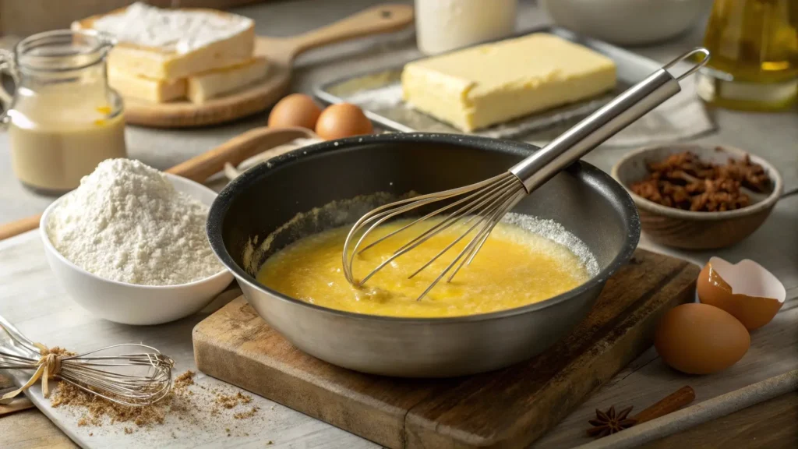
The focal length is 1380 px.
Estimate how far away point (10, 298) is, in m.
0.977
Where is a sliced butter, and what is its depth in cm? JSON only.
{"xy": [505, 81], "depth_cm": 122.3}
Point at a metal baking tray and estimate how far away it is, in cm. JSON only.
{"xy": [527, 127], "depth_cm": 122.9}
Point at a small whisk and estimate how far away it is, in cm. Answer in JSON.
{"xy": [511, 182], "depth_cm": 89.6}
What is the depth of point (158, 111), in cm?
123.9
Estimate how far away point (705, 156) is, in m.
1.093
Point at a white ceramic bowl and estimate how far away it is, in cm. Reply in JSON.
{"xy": [130, 293], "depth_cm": 90.5}
